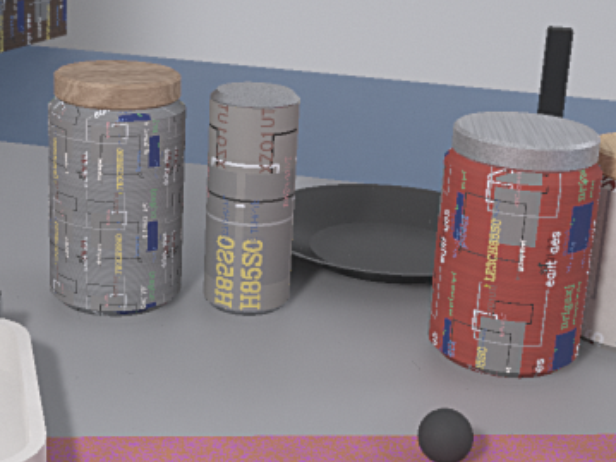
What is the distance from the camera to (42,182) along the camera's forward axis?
0.923 meters

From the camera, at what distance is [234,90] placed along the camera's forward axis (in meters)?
0.671

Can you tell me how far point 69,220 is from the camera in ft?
2.180

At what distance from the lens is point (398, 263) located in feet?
2.577

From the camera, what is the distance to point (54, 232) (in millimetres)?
679

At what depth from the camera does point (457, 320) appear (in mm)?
637
